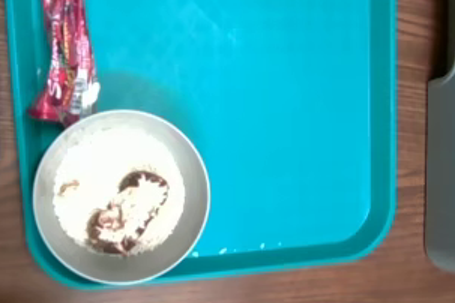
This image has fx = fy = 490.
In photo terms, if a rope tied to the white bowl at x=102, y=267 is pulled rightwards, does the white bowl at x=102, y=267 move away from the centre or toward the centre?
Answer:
toward the centre
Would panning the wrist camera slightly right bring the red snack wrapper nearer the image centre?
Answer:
no
